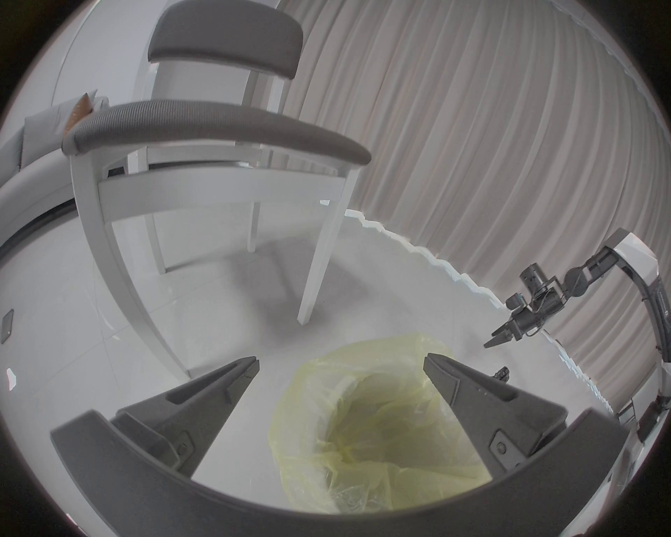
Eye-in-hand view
- which one closer to camera, point column 415, row 288 or point column 237, row 348? Return JSON.
- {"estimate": "point column 237, row 348"}
- Along the viewing direction, how far away is point column 488, row 295? Answer in centimetres. Return JSON.
- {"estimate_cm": 108.4}
- Depth reading at point column 209, row 331? Answer in centimetres. Return JSON.
- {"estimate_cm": 38.6}
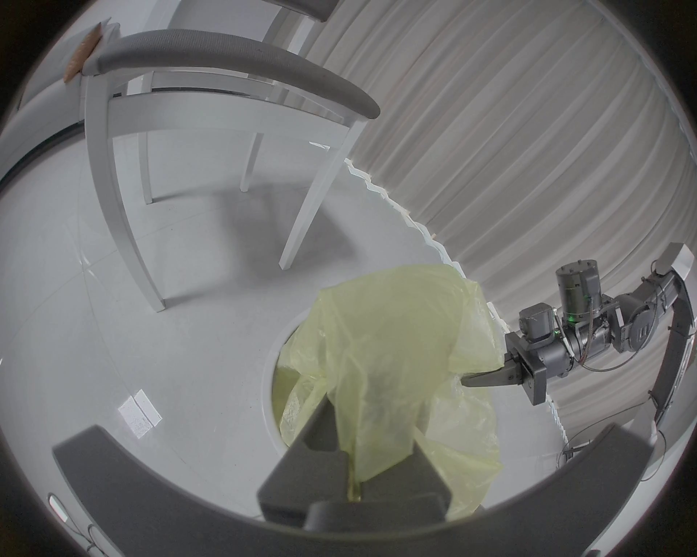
- which one closer to camera, point column 183, row 310 or point column 317, row 255? Return JSON.
- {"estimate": "point column 183, row 310"}
- Along the viewing direction, how far away is point column 349, row 199? Answer in centimetres. Return JSON.
- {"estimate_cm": 97.3}
- Depth reading at point column 454, row 243? Answer in centimetres. Return JSON.
- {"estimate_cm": 117.6}
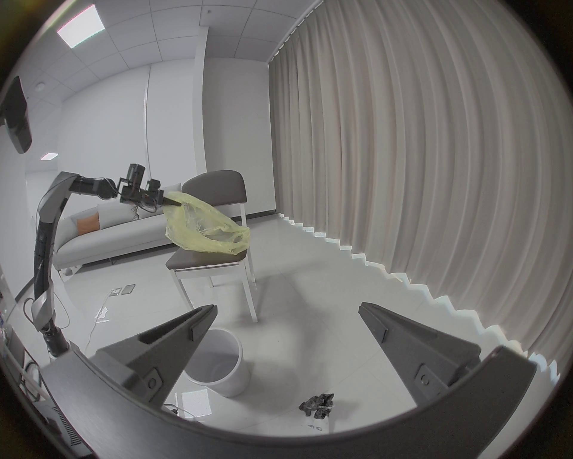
- which one closer to camera, point column 199, row 137 or point column 351, row 339? Return JSON.
- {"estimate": "point column 351, row 339"}
- Along the viewing direction, how far away is point column 369, row 283? Answer in centimetres. Return JSON.
- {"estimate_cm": 100.3}
- Depth reading at point column 152, row 176? Answer in centimetres. Return JSON.
- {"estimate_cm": 176.5}
